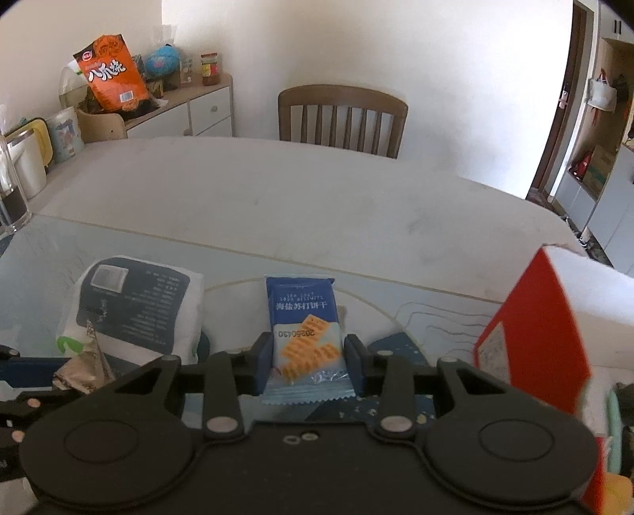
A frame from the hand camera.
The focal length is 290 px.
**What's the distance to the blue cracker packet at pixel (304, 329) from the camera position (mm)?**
approximately 152 mm

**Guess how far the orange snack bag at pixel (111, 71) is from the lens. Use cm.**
approximately 47.2 cm

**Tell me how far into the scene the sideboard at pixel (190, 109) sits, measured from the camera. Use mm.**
approximately 788 mm

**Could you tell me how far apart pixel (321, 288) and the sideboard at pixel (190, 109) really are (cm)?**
approximately 90.1 cm

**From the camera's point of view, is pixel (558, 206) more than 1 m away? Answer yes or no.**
yes

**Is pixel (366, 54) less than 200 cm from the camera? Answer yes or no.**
yes

